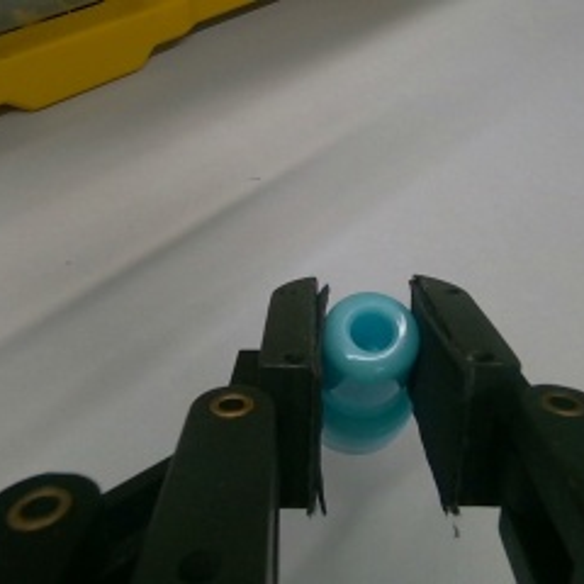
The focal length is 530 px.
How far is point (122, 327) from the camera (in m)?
0.155
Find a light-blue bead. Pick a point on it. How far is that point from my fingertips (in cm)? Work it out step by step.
Where the fingertips would meet: at (357, 322), depth ≈ 11.2 cm
Light-blue bead: at (371, 337), depth ≈ 9.2 cm
Forward = object depth − fingertip depth = 9.2 − 11.2 = -2.0 cm
Right of the fingertips ≈ 0.0 cm
Down from the fingertips ≈ 0.1 cm
Straight-line distance = √(forward² + right² + down²) = √((-2.0)² + 0.0² + 0.1²) = 2.0 cm
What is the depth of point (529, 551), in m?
0.064
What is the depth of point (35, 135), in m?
0.198
